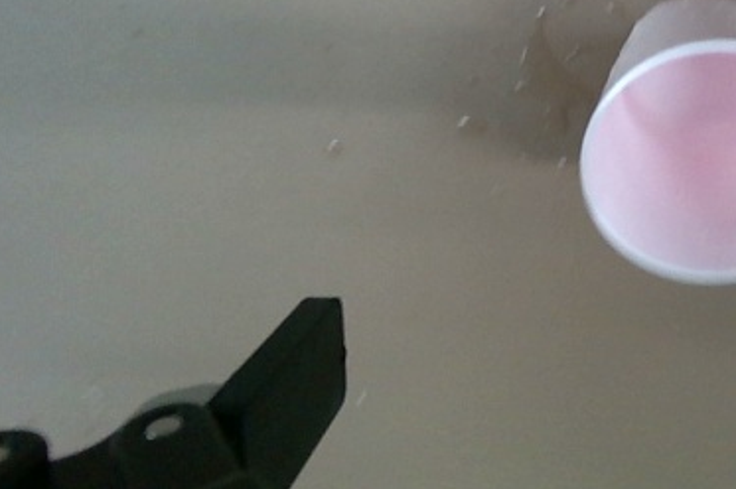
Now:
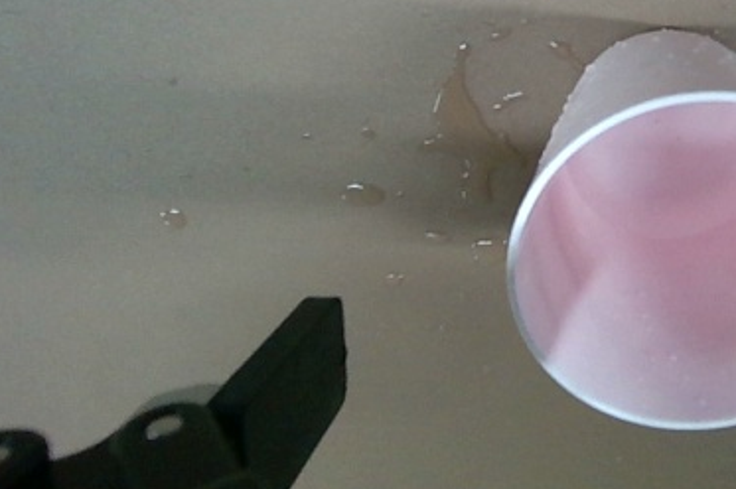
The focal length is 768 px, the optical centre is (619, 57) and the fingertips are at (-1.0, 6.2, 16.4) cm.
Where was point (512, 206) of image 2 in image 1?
[583, 132]
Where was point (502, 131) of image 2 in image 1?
[574, 75]
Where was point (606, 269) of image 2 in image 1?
[653, 171]
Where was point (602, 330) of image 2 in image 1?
[651, 214]
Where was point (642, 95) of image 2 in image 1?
[672, 46]
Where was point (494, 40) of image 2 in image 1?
[565, 6]
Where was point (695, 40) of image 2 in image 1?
[718, 0]
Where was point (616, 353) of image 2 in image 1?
[660, 229]
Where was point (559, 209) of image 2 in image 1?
[616, 129]
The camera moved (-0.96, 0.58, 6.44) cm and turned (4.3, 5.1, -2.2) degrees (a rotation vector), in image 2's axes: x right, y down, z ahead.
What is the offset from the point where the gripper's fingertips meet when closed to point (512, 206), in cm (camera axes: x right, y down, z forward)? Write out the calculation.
Match in image 1: (583, 132)
Lens distortion: small, but the point shifts too little to triangulate reliably
Estimated depth ≈ 23.8 cm
Right of the camera = (x − centre x) × depth / focal length = (512 − 619) × 23.8 / 768 = -3.3 cm
Down from the camera = (y − centre y) × depth / focal length = (206 − 57) × 23.8 / 768 = 4.6 cm
Offset = (right, down, depth) − fingertips = (-3.3, 4.6, 23.8) − (-1.0, 6.2, 16.4) = (-2.3, -1.6, 7.4) cm
Is that point where the fingertips would close? no
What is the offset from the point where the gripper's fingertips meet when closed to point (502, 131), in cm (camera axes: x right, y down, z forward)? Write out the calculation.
Match in image 1: (574, 75)
Lens distortion: small
Without the rotation = (574, 75) rotated by (-4.3, -5.1, 2.2) degrees = (503, 130)
Parallax in x = 503 − 502 = 1 px, too small to triangulate
Estimated depth ≈ 23.0 cm
Right of the camera = (x − centre x) × depth / focal length = (502 − 619) × 23.0 / 768 = -3.5 cm
Down from the camera = (y − centre y) × depth / focal length = (131 − 57) × 23.0 / 768 = 2.2 cm
Offset = (right, down, depth) − fingertips = (-3.5, 2.2, 23.0) − (-1.0, 6.2, 16.4) = (-2.5, -4.0, 6.6) cm
Is that point where the fingertips would close? no
